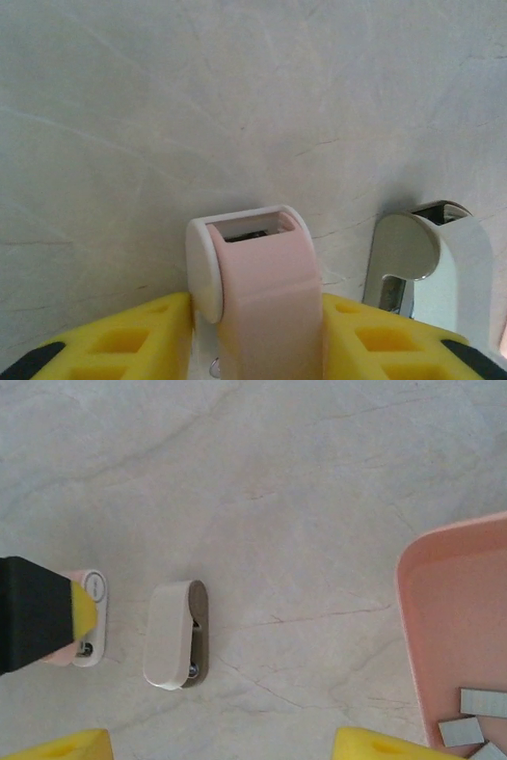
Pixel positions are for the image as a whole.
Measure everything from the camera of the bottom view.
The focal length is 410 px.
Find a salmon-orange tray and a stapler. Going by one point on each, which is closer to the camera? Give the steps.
Salmon-orange tray: at (468, 616), depth ~ 20.8 cm
Stapler: at (173, 636), depth ~ 24.0 cm
Depths: 20.8 < 24.0
Answer: salmon-orange tray
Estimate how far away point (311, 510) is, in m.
0.246
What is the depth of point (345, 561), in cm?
23.6
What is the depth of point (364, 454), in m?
0.240
